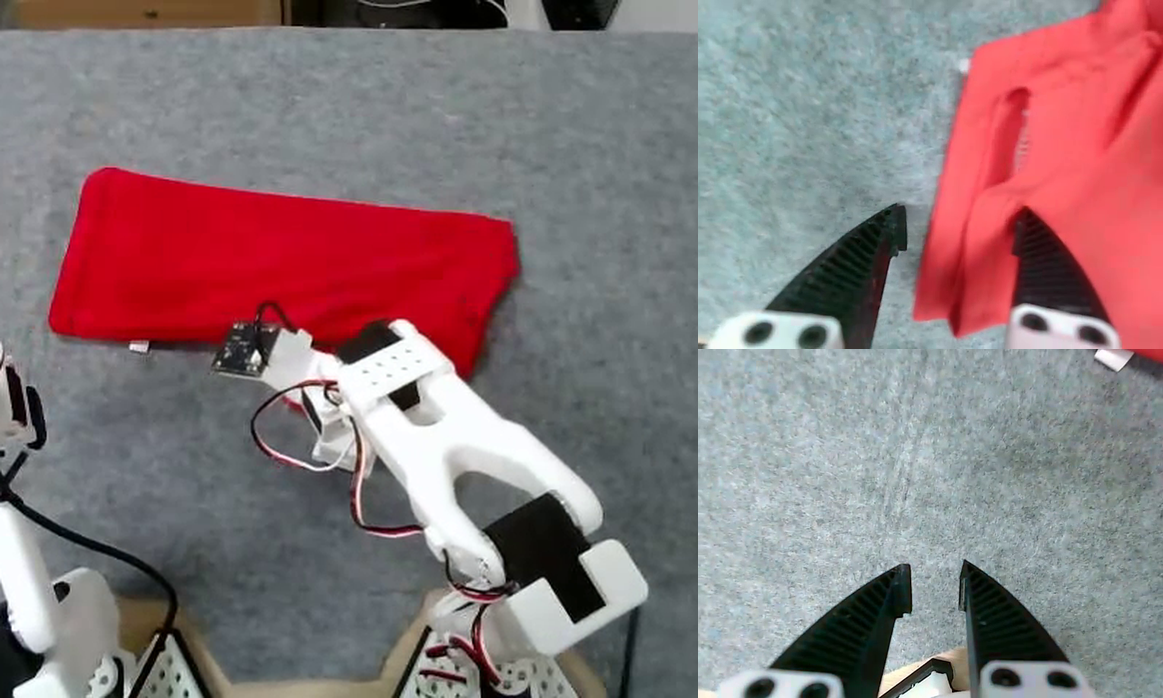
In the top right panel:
I'd like the distance from the camera to the red shirt seen at (x=1062, y=166). No need to be exact. Spell it out.
Eleven centimetres
Of the spot at pixel (x=818, y=330) and the spot at pixel (x=744, y=161), which one is farther from the camera?
The spot at pixel (x=744, y=161)
So how far away from us is the spot at pixel (x=1119, y=196) in this picture? No need to be exact. Spell it out.
Eleven centimetres
